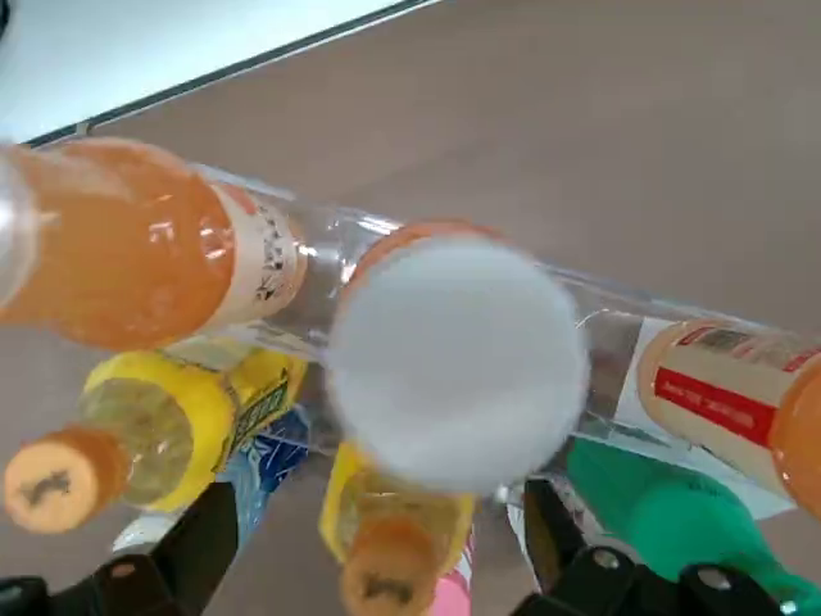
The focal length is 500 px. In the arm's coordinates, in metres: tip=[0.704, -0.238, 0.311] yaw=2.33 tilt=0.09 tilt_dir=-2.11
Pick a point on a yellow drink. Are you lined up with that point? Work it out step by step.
Yellow drink: at (386, 533)
Spot straight below the gripper: (411, 358)
Offset right in the picture ≈ -0.001 m
Offset up in the picture ≈ -0.021 m
Picture right, in the arm's axes = (cos(yaw), sin(yaw)) = (cos(2.33), sin(2.33)) = (-0.688, 0.725)
Picture up, in the arm's axes = (-sin(yaw), cos(yaw)) = (-0.725, -0.688)
Move = offset right × picture right + offset up × picture up = -0.001 × (-0.688, 0.725) + (-0.021) × (-0.725, -0.688) = (0.016, 0.014) m
Target = tip + move = (0.704, -0.238) + (0.016, 0.014) = (0.720, -0.224) m
Distance to move = √(0.016² + 0.014²) = 0.021 m
Lined up (within 0.02 m)? 0.021 ≥ 0.02, so no
